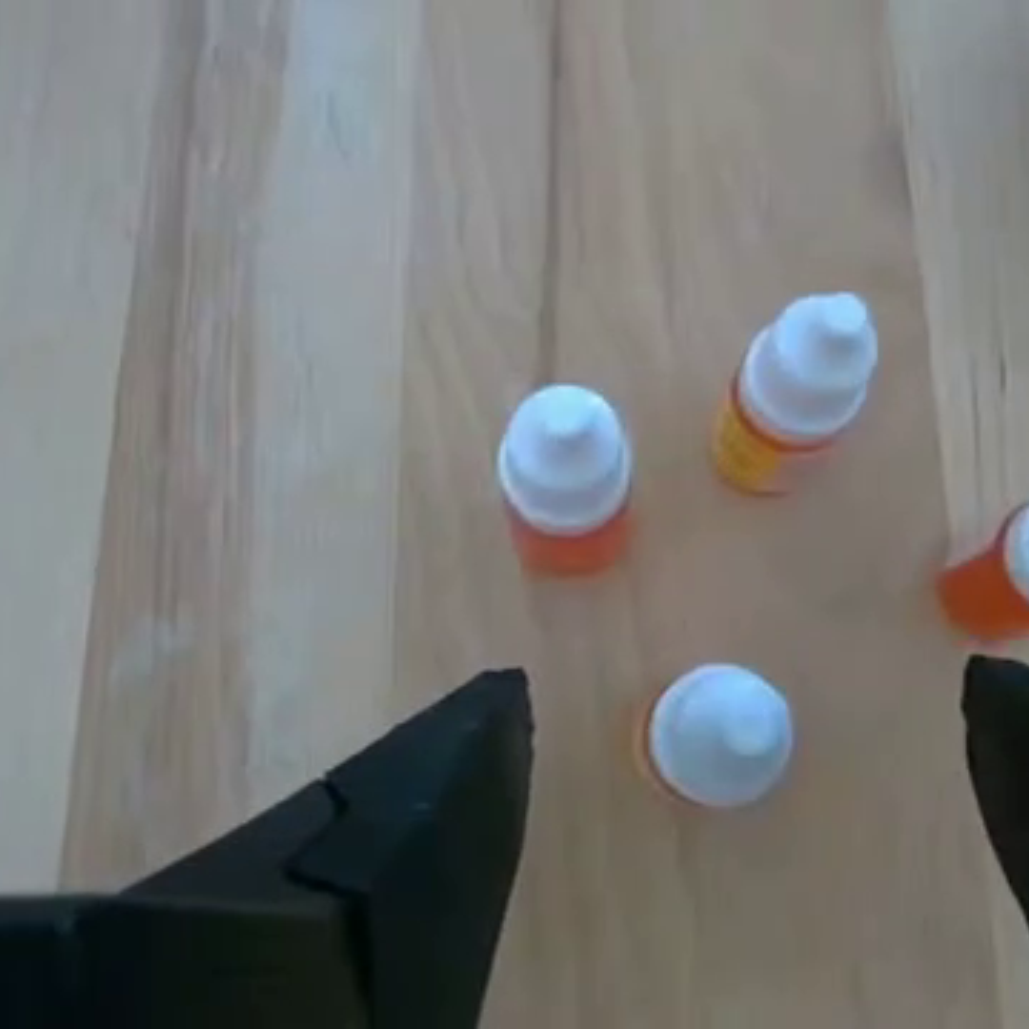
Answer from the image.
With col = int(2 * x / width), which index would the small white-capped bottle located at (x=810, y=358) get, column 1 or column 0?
column 1

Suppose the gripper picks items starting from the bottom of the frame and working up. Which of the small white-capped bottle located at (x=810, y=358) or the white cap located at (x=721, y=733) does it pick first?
the white cap

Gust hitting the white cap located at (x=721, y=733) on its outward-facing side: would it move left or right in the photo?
left

